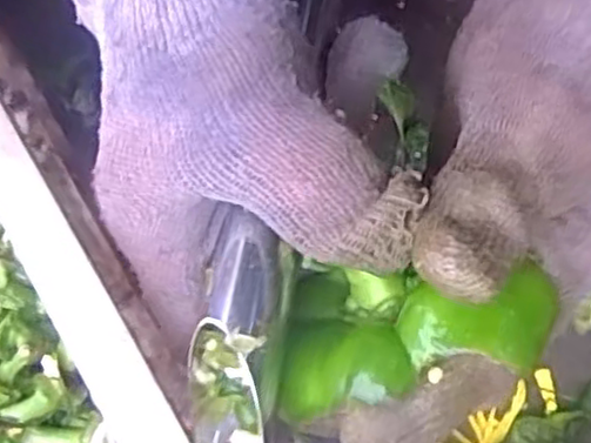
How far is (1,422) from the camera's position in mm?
379

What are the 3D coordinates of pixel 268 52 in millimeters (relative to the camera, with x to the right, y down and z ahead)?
(-7, -43, 205)

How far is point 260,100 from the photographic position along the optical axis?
203 mm

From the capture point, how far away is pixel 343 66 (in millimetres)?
243

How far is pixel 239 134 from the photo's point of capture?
206 mm

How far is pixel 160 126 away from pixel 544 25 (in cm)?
10.9

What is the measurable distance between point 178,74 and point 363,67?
62 millimetres

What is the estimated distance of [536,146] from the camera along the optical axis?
200 mm

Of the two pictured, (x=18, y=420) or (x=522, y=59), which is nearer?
(x=522, y=59)

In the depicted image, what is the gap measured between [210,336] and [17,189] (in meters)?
0.066

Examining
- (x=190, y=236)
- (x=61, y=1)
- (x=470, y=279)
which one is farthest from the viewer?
(x=61, y=1)

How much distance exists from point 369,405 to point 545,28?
11.3 cm

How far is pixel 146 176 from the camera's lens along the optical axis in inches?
8.54

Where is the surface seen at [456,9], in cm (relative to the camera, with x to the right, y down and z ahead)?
(14.2, -18.6, 69.5)

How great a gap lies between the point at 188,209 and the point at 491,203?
0.082m

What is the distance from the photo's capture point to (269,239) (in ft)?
0.723

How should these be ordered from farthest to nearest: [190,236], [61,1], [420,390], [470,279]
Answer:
[61,1] → [190,236] → [420,390] → [470,279]

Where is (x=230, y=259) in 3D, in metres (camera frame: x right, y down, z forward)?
(-0.018, 0.010, 0.223)

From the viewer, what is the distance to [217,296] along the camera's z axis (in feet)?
0.714

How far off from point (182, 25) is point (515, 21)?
0.305 ft

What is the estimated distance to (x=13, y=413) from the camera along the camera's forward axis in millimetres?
379

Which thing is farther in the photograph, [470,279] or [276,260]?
[276,260]

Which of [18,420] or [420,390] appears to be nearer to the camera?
[420,390]
